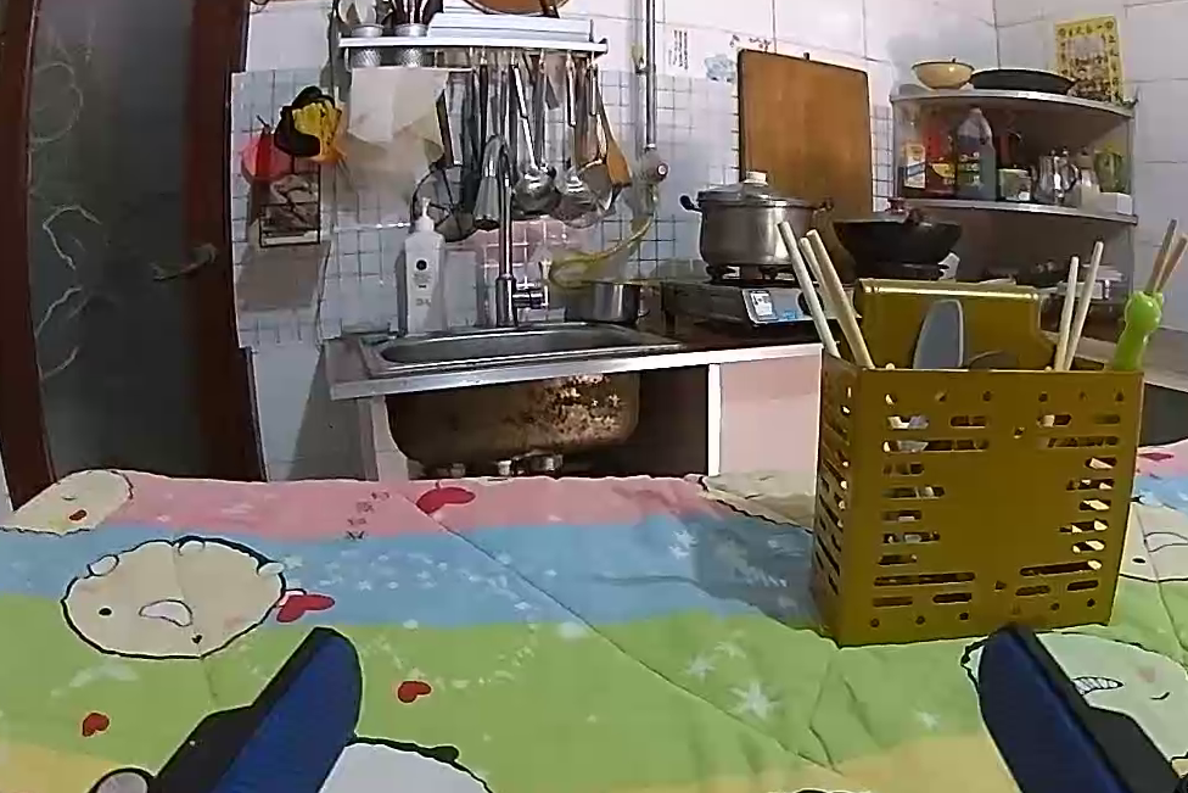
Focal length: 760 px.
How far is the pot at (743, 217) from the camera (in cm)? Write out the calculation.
Physical size ≈ 25.2 cm
Opposite edges: (699, 243), (815, 202)
Size in pixels = √((815 - 699)² + (243 - 202)²) = 123 px
Distance = focal length × physical size / size in pixels = 760 × 25.2 / 123 = 155.7 cm
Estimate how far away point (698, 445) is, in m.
1.32
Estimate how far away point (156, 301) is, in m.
1.33
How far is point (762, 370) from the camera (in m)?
1.33
